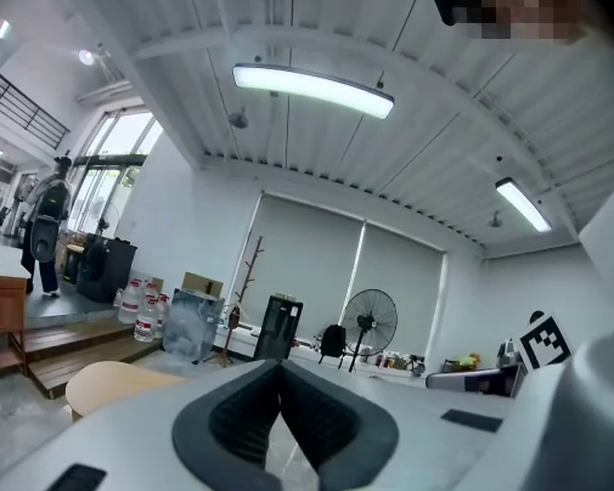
The image puts the surface at (283, 208) at a depth of 3.03 meters.
The image puts the surface at (141, 202) at a depth of 2.48 meters.
The image puts the surface at (338, 311) at a depth of 2.80 meters.
